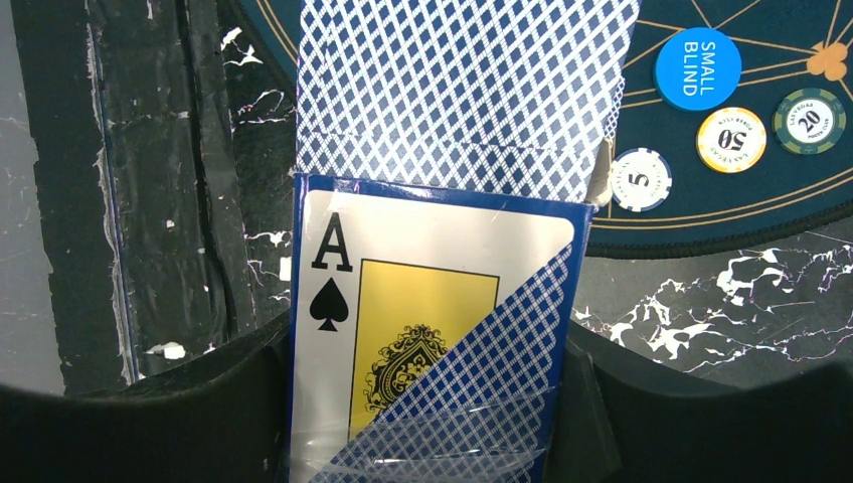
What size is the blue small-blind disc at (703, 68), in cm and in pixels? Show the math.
True span: about 5.0 cm
Opposite edges: (655, 68), (740, 68)
Span in pixels = 740 - 655 = 85 px
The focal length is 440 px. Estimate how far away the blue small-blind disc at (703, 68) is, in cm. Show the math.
Distance = focal length * true span / span in pixels = 440 * 5.0 / 85 = 25.9 cm
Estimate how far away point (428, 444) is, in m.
0.099
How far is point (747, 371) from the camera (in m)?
0.277
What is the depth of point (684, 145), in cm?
27.0
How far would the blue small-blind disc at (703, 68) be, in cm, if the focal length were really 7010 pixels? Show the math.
Distance = focal length * true span / span in pixels = 7010 * 5.0 / 85 = 412.4 cm
